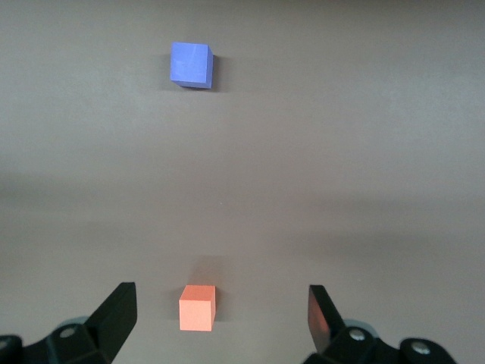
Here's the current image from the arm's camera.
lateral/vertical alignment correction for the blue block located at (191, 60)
left 71 mm, up 220 mm
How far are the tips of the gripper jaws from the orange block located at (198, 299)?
420 mm
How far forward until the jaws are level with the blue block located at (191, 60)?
334 mm
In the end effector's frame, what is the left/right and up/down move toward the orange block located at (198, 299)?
left 72 mm, down 200 mm
